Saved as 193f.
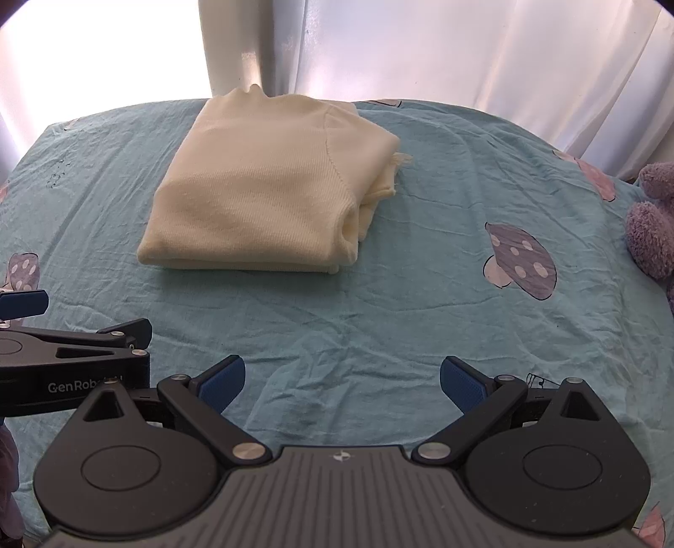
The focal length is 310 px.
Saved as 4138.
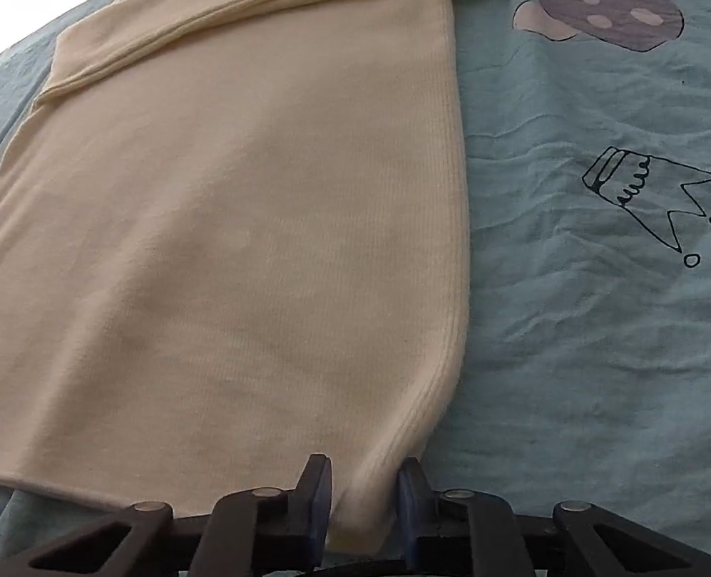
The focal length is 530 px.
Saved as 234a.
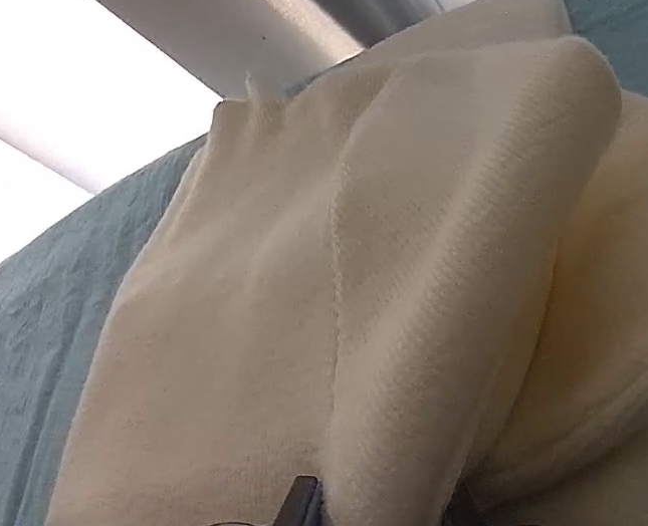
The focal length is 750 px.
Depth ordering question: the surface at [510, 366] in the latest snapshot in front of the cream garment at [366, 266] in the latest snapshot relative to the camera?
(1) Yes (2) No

(1) Yes

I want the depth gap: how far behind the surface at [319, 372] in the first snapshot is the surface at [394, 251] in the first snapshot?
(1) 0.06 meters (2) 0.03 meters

(1) 0.06 meters

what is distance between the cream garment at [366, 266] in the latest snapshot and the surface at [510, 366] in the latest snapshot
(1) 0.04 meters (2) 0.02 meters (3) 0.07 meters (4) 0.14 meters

(1) 0.04 meters

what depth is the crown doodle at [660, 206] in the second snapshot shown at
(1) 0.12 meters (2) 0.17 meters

(2) 0.17 meters

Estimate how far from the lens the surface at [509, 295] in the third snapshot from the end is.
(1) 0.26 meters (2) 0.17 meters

(1) 0.26 meters

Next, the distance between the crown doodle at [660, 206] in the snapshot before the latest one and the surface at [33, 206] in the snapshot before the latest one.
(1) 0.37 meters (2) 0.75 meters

(1) 0.37 meters

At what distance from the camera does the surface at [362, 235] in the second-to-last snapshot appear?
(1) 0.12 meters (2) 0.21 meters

(2) 0.21 meters

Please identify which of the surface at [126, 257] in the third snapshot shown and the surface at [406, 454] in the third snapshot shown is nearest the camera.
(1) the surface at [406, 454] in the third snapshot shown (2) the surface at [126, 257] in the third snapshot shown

(1) the surface at [406, 454] in the third snapshot shown

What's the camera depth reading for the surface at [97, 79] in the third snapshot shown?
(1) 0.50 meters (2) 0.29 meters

(1) 0.50 meters

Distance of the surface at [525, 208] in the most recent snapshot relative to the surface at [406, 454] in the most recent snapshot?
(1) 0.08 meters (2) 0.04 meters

(2) 0.04 meters

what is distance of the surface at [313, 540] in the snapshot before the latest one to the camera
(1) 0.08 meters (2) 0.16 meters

(1) 0.08 meters

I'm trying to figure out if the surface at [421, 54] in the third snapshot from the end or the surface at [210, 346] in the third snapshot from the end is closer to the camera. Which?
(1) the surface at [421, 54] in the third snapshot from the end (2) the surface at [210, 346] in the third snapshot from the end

(2) the surface at [210, 346] in the third snapshot from the end

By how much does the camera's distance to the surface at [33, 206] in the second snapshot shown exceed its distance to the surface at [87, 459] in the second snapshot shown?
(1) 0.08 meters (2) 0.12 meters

(2) 0.12 meters

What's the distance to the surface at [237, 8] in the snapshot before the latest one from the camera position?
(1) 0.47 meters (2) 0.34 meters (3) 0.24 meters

(2) 0.34 meters

